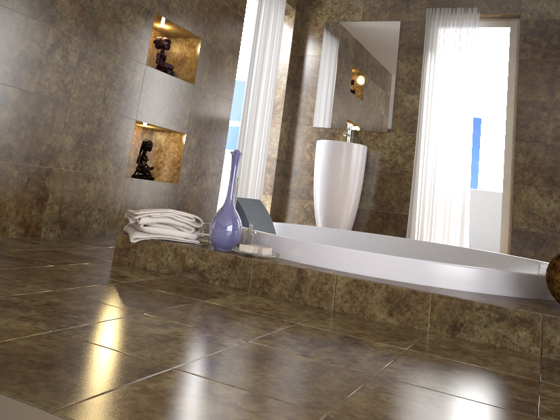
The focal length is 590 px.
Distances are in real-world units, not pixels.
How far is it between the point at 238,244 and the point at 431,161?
9.94ft

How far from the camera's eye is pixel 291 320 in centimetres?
194

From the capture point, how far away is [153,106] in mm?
3770

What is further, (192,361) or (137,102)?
(137,102)

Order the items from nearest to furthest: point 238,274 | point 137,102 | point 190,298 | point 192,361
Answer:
point 192,361 → point 190,298 → point 238,274 → point 137,102

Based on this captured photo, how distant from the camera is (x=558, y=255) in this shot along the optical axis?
209 centimetres

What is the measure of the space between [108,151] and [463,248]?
7.37 feet

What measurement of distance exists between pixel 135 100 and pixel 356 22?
2802mm

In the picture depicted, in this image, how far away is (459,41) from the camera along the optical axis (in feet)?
16.9

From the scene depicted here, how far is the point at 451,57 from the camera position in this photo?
16.9 feet

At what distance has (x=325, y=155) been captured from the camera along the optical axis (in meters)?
5.18

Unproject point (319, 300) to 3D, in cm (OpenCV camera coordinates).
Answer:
(14, 31, 224)

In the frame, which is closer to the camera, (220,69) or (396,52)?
(220,69)

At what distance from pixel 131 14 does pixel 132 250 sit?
1.61 m

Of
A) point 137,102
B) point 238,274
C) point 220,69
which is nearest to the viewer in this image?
point 238,274

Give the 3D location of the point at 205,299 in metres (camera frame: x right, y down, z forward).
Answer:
(-0.25, 0.29, 2.09)

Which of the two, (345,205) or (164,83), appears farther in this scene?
(345,205)

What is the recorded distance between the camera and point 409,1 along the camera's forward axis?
17.5 feet

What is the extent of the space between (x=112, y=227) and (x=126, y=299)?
71.2 inches

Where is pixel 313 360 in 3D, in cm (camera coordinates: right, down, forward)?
(8, 35, 152)

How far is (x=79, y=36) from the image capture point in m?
3.07

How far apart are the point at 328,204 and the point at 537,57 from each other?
219 centimetres

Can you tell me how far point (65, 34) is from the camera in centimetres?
297
